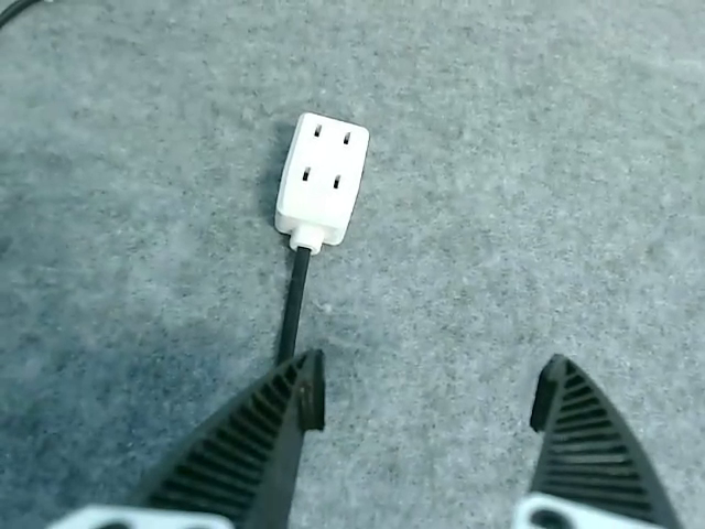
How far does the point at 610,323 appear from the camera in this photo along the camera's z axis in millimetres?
205

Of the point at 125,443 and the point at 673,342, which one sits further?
the point at 673,342

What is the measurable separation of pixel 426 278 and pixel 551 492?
119 millimetres

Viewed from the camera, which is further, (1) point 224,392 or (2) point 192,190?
(2) point 192,190

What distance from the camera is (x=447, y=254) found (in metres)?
0.205

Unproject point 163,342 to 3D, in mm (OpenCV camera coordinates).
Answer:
(-69, 26, 170)

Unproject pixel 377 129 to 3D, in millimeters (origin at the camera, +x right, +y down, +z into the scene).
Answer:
(5, -65, 236)

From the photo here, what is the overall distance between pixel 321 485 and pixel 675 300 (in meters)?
0.170

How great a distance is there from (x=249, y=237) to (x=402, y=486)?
10.6 centimetres

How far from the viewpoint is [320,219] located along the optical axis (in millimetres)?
186

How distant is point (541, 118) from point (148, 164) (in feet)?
0.641

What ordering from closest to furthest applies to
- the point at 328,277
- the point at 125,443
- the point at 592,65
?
the point at 125,443, the point at 328,277, the point at 592,65

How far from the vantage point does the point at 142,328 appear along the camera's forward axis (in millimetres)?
171

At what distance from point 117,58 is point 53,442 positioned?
16.5 cm

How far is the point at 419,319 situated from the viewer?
0.617 ft

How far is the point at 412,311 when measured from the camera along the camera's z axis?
18.9 centimetres

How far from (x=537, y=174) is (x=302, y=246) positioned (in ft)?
0.411

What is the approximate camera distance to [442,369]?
7.13 inches

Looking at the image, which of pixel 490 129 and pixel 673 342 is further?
pixel 490 129

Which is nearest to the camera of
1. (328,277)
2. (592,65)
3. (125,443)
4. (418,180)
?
(125,443)

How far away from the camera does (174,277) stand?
0.181 m

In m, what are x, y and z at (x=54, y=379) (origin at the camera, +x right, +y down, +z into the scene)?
(-0.099, 0.036, 0.159)

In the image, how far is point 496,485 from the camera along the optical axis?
0.167 metres
